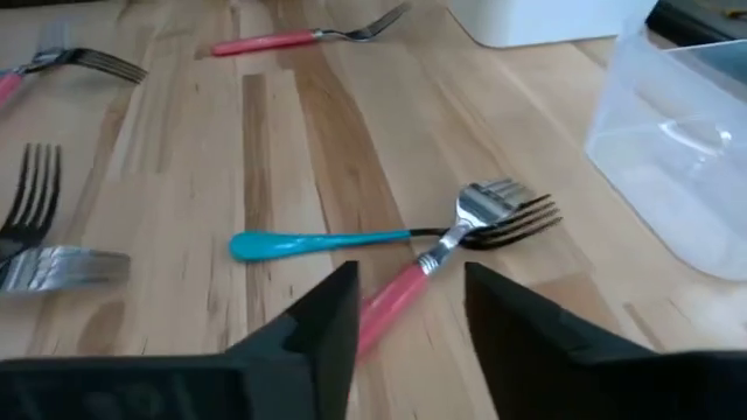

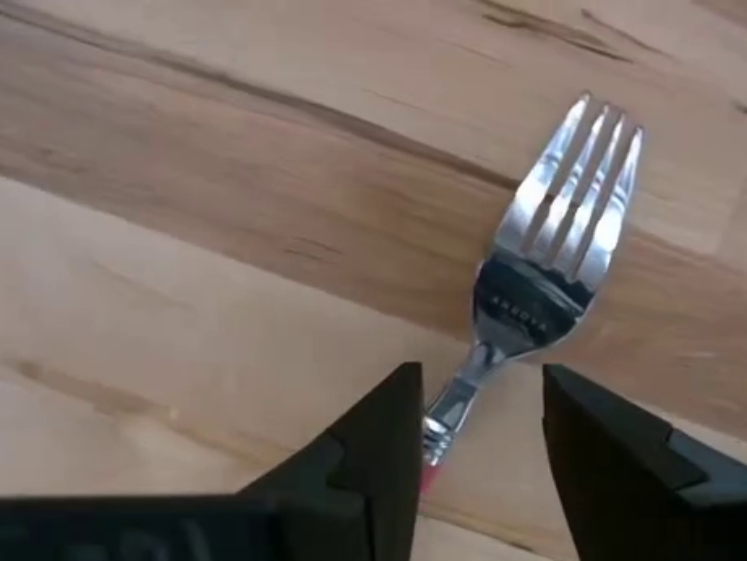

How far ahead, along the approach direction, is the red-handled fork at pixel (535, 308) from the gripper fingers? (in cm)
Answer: 2.8cm
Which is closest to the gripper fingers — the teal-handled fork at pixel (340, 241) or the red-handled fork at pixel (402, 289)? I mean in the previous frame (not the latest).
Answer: The red-handled fork
